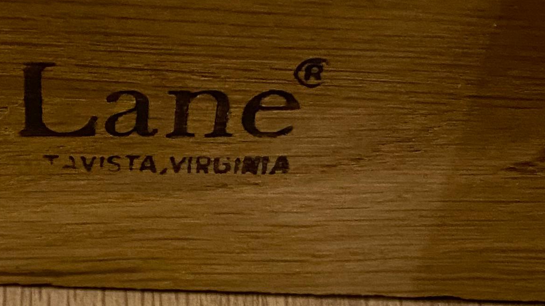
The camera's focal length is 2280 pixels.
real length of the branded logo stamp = 4.5 centimetres.
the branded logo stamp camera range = 37.2 centimetres.
